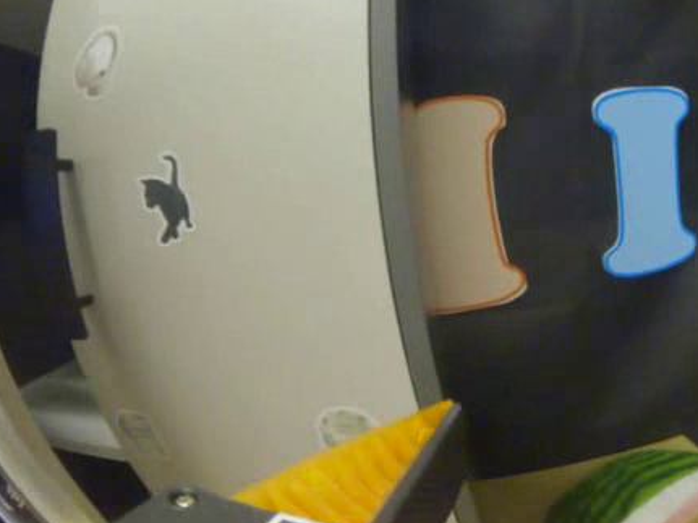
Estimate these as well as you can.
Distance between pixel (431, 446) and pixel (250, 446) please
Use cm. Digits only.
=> 25.8
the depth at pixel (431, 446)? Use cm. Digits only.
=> 13.5
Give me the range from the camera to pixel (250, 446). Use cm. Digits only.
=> 35.4
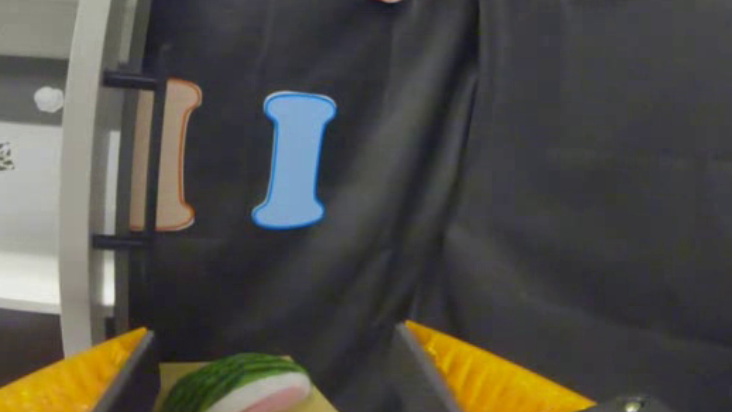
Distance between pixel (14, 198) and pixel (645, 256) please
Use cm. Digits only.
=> 109.8
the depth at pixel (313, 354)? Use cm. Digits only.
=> 104.2
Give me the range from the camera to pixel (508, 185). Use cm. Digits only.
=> 96.9
